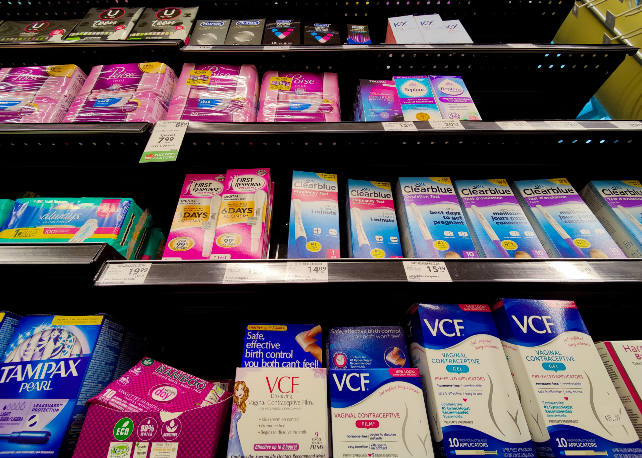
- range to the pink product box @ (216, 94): 88 cm.
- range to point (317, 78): 94 cm.
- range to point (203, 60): 96 cm.
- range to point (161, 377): 62 cm.
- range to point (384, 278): 63 cm.
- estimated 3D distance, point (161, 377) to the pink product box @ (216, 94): 61 cm.
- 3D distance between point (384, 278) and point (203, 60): 72 cm.
